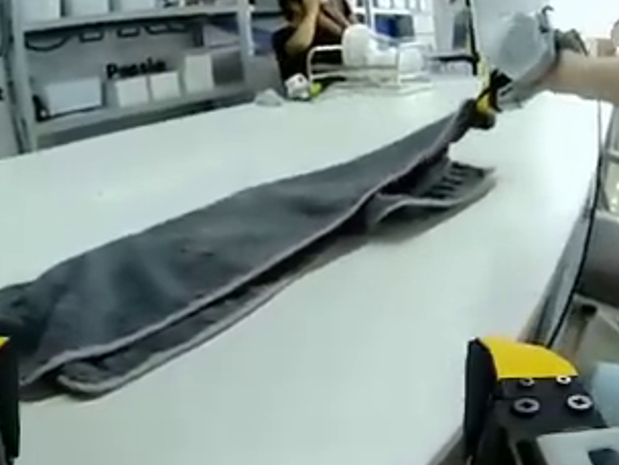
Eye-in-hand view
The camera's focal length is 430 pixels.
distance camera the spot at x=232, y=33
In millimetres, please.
Depth: 3238 millimetres.

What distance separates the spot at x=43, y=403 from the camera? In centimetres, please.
The spot at x=43, y=403 sits about 22.5 centimetres away.

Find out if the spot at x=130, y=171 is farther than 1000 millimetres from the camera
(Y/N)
N

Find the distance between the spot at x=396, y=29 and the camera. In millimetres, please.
Its depth is about 4941 millimetres.

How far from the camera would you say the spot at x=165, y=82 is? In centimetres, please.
Depth: 259.7 centimetres.

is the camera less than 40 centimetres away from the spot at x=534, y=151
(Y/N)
N

